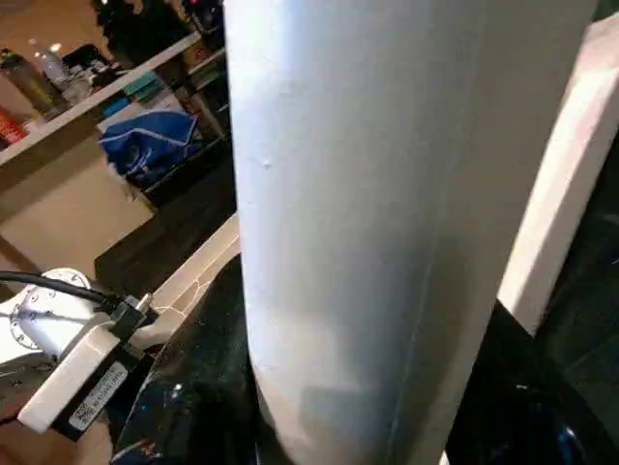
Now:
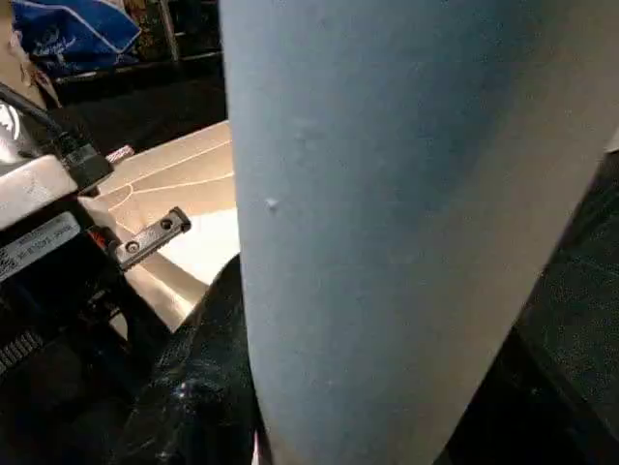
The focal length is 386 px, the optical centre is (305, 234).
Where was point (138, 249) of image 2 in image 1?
hidden
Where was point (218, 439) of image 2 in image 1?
on the gripper
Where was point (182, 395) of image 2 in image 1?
on the gripper
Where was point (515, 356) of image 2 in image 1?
on the gripper
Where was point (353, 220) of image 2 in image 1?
out of view
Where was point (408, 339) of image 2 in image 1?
out of view
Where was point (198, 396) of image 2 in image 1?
on the gripper
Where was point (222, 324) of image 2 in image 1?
on the gripper
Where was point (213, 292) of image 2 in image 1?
on the gripper
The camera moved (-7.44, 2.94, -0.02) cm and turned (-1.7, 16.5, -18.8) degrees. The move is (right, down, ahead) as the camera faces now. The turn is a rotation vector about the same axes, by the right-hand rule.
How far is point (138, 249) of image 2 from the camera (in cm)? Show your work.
In image 1: hidden, so can't triangulate
Depth ≈ 21.2 cm
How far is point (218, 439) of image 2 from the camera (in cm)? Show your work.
In image 1: it moves with the camera, so can't triangulate
Depth ≈ 6.1 cm
